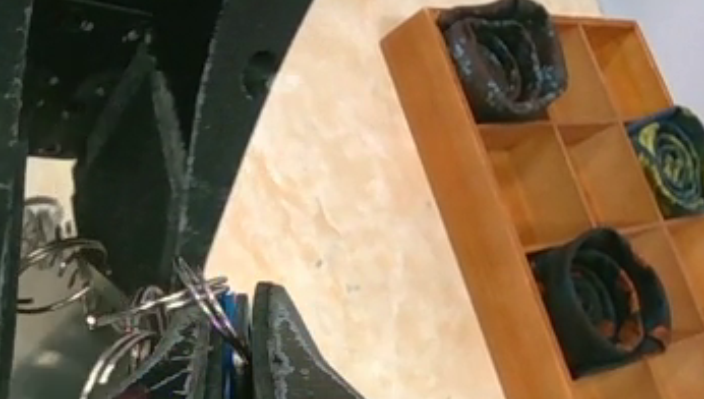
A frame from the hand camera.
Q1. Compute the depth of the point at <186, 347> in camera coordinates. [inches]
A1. Roughly 4.3 inches.

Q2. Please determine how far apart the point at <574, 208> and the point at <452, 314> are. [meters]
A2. Roughly 0.121 meters.

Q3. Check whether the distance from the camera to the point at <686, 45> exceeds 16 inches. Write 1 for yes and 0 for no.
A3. 1

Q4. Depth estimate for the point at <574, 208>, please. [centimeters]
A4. Roughly 62.1 centimeters.

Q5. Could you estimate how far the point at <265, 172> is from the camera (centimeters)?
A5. Roughly 51.9 centimeters.

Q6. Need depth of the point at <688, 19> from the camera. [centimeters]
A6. Roughly 79.9 centimeters.

